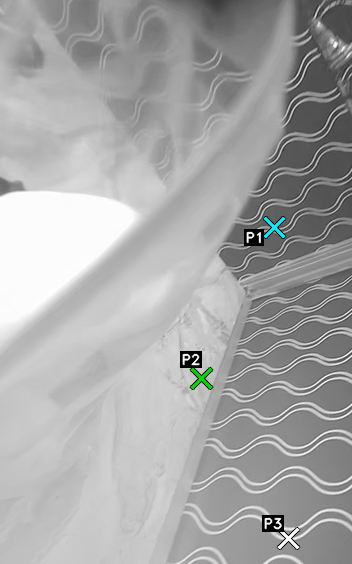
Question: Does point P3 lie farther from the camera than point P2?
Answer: no

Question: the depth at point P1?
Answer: 25.3 inches

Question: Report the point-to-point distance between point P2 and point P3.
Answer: 7.8 inches

